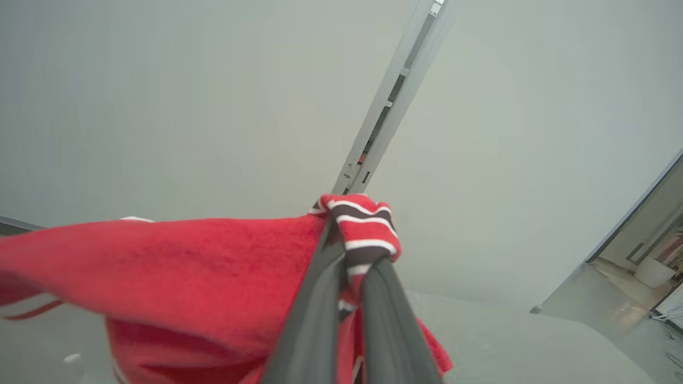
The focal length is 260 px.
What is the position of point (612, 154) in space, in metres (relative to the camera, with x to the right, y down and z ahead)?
(0.834, -0.111, 0.769)

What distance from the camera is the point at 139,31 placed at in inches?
18.71

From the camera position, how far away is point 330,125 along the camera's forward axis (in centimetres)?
61.8

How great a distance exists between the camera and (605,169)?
2.601 feet

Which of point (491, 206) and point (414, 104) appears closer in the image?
point (414, 104)

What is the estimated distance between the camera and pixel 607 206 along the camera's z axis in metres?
0.865

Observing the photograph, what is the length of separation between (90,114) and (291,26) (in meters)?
0.458

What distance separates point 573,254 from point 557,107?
60.5cm

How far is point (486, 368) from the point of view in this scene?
41.6 cm

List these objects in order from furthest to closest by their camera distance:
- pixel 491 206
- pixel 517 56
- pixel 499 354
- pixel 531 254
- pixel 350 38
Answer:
pixel 531 254 → pixel 491 206 → pixel 517 56 → pixel 350 38 → pixel 499 354

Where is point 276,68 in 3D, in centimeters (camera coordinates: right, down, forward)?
(-13.6, -25.9, 54.5)

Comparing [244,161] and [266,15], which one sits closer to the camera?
[266,15]

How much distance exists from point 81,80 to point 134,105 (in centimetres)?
10.2

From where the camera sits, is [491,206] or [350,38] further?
[491,206]

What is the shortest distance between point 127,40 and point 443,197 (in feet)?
2.671

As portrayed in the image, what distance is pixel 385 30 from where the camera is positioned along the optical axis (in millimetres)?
547

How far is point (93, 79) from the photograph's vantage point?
0.496 meters

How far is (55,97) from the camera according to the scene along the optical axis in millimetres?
498

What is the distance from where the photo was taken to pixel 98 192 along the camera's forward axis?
1.955 feet

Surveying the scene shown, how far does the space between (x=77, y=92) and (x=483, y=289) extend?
1.280 m

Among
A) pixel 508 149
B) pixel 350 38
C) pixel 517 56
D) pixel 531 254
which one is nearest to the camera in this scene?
pixel 350 38

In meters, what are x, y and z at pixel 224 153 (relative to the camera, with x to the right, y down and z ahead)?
(-0.272, -0.087, 0.606)

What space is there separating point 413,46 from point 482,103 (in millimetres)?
228
